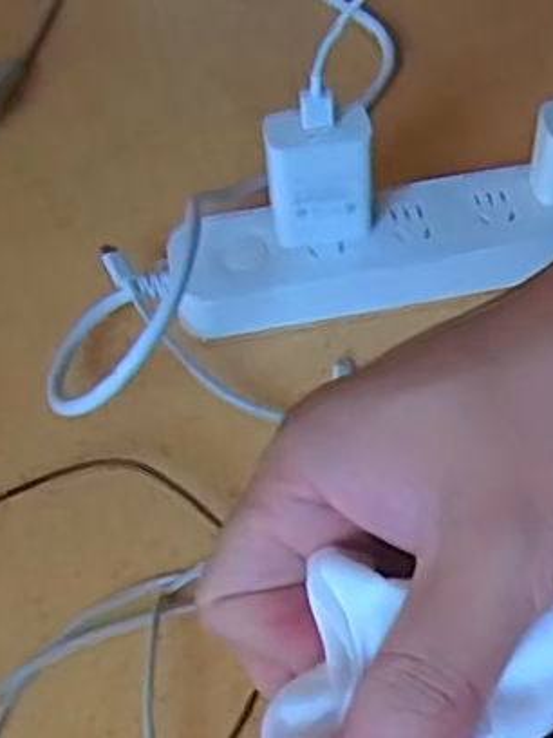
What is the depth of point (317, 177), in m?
0.461
